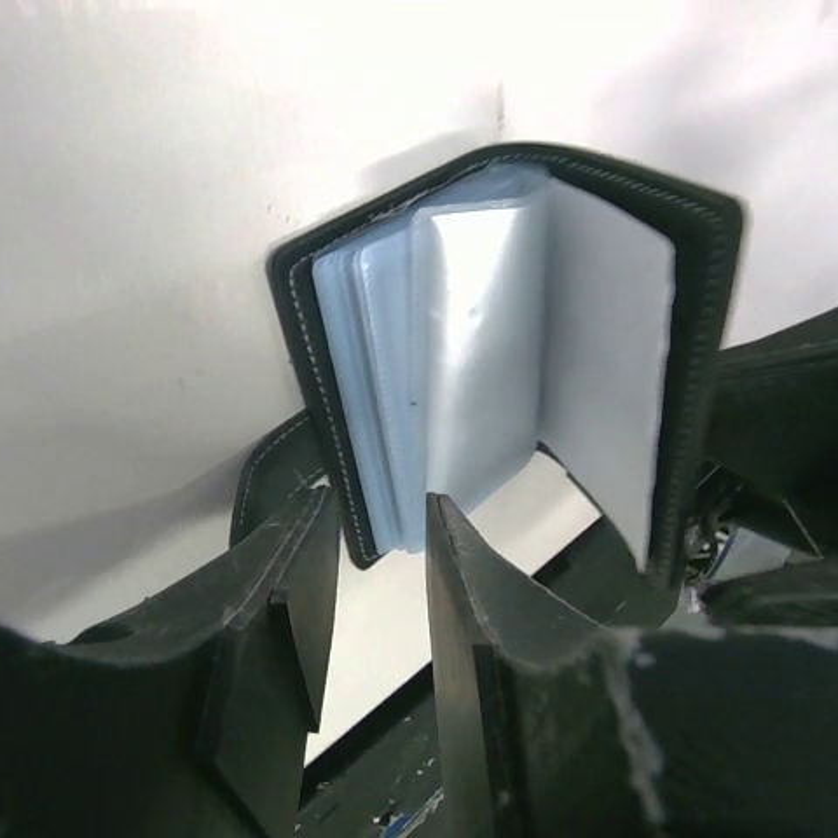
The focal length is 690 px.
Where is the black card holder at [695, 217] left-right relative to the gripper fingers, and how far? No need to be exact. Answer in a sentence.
The left-right offset of the black card holder at [695, 217] with respect to the end effector is 63 millimetres right.

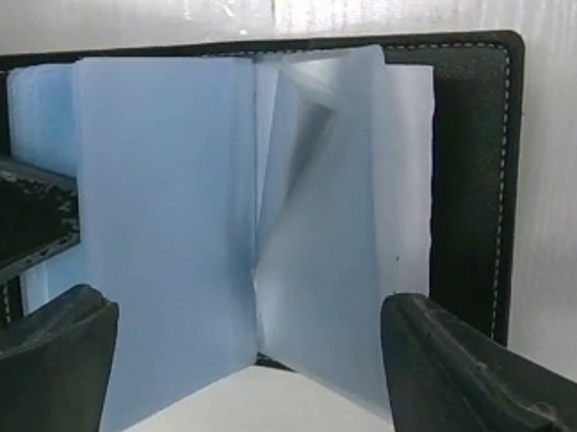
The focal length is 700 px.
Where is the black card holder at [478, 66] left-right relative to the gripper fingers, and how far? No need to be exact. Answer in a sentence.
The left-right offset of the black card holder at [478, 66] with respect to the end effector is 61 millimetres right.

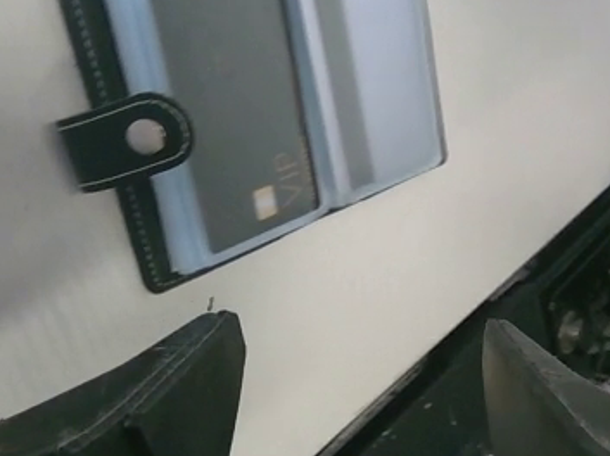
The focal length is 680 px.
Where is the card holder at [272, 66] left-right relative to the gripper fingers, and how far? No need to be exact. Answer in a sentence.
The left-right offset of the card holder at [272, 66] with respect to the end effector is 35 millimetres left.

